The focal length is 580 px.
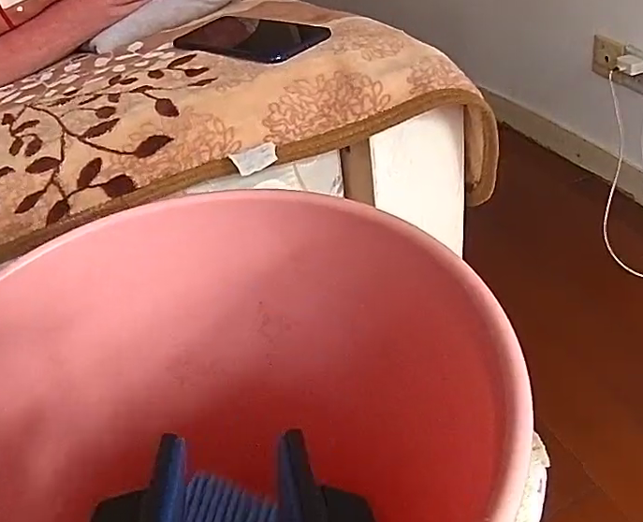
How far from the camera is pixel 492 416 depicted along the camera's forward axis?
0.499 feet

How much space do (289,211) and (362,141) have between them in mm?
236

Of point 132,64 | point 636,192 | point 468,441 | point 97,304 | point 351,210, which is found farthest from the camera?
point 636,192

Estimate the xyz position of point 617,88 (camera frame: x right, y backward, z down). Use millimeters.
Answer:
(645, -1089, -375)

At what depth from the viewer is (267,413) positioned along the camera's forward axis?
0.957 feet

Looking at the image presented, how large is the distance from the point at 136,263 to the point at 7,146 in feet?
0.781

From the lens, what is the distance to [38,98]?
1.568 ft

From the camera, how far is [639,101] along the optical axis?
1044 millimetres

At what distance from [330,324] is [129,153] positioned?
0.223 meters

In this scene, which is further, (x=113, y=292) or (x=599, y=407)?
(x=599, y=407)

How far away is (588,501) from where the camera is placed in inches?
24.49

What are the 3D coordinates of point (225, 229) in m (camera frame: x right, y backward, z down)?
(-0.042, -0.252, -0.014)

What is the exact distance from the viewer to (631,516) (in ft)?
1.945

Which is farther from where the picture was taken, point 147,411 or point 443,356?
point 147,411

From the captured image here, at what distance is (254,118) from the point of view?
41.6 cm

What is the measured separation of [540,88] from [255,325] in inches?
50.84

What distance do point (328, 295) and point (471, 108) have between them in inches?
11.20

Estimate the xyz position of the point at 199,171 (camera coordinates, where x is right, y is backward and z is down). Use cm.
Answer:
(-8.6, -40.4, -6.5)

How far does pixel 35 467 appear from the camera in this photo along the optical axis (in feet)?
0.776

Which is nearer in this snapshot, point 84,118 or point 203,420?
point 203,420

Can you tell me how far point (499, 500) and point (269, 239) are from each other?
0.161m

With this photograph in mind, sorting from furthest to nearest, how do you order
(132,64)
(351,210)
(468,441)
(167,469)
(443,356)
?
(132,64) → (351,210) → (443,356) → (468,441) → (167,469)

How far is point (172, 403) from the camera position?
0.290 metres
